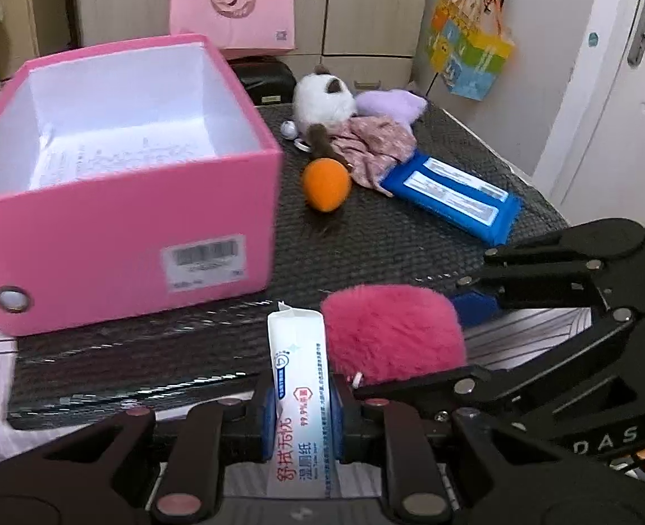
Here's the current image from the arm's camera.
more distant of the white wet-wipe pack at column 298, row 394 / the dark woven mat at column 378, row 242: The dark woven mat
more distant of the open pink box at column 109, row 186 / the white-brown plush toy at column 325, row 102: The white-brown plush toy
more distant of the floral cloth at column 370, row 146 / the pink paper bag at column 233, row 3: The pink paper bag
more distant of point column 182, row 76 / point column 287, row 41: Point column 287, row 41
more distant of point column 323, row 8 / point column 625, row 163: Point column 323, row 8
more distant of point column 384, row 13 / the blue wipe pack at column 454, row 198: Point column 384, row 13
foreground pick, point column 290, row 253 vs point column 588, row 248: Point column 588, row 248
